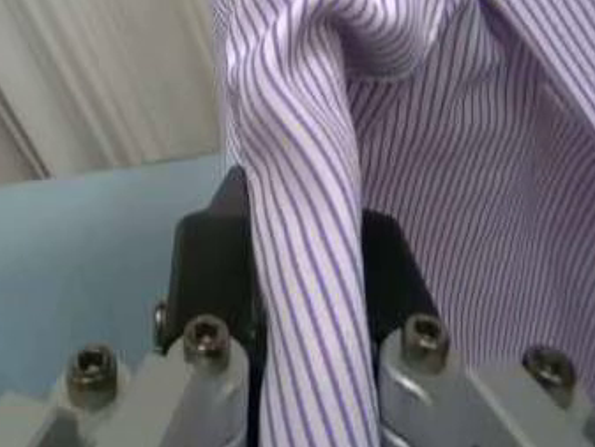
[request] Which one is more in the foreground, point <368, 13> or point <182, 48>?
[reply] point <368, 13>
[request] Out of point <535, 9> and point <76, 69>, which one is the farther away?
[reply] point <76, 69>
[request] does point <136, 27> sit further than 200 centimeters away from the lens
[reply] no
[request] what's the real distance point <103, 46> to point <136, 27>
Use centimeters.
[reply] 7.4 centimeters
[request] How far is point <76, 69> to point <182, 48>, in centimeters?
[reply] 21.8 centimeters
